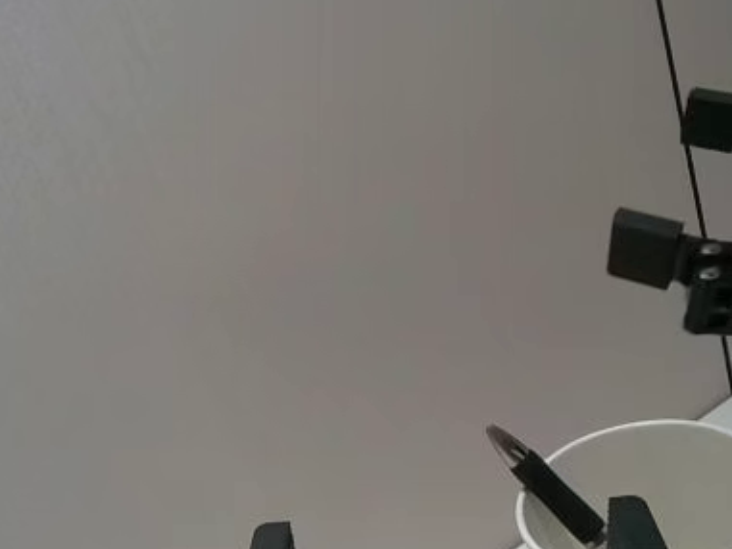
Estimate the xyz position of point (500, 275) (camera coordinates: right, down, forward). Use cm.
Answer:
(7.2, 0.1, 40.2)

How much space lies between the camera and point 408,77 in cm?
36.6

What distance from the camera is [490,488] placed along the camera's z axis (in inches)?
16.36

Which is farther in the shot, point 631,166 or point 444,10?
point 631,166

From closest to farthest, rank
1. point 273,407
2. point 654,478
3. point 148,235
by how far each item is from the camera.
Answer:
point 654,478 < point 148,235 < point 273,407

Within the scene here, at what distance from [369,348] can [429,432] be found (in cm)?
6.0

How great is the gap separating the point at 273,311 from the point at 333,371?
1.69 inches

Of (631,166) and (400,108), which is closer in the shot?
(400,108)

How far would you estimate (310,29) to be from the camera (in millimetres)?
342

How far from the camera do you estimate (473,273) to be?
0.395 meters

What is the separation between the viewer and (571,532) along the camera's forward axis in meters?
0.270

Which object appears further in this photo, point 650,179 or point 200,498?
point 650,179

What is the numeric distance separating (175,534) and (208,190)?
15.3 centimetres

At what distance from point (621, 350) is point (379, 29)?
237mm

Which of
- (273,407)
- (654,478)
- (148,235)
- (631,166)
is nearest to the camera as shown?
(654,478)

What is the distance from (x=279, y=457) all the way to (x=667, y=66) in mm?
314

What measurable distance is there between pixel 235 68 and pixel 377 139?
74mm

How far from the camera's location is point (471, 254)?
0.394 metres

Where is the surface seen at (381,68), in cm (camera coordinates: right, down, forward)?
(0.8, -9.7, 35.9)

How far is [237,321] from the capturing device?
0.342 meters

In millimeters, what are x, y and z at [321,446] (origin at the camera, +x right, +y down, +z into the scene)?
(-21, 83, 367)

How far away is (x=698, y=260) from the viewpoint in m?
0.184

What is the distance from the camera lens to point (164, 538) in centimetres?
33.8
